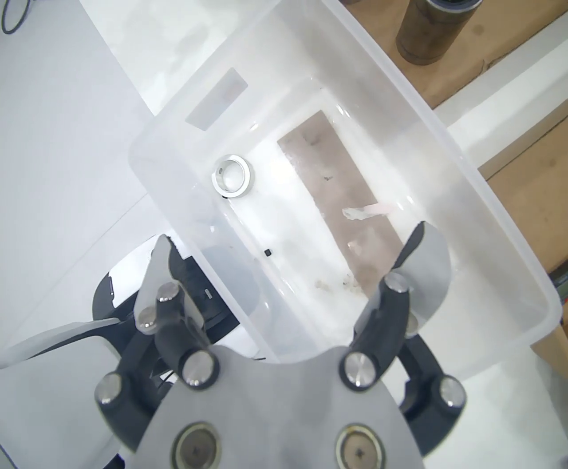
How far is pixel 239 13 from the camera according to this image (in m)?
0.235

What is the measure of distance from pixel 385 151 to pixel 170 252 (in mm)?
215

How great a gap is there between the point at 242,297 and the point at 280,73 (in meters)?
0.217

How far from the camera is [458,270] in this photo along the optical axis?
21.7 cm

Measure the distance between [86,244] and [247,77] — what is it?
5.341 ft

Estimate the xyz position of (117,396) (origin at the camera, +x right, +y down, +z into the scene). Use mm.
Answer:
(-50, 52, 60)

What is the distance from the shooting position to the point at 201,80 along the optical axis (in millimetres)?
156

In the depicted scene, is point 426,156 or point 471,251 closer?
point 426,156

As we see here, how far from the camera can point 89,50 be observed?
1.178 m

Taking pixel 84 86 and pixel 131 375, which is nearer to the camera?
pixel 131 375

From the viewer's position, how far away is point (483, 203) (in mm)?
129

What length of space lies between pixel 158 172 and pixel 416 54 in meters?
0.267

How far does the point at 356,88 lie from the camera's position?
18.0 centimetres

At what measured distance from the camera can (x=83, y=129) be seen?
122.6 cm

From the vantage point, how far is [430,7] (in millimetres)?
140

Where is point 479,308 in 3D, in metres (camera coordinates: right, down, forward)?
(0.211, 0.088, 0.217)

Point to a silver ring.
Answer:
[233,174]

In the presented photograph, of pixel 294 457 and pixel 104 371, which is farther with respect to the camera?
pixel 104 371
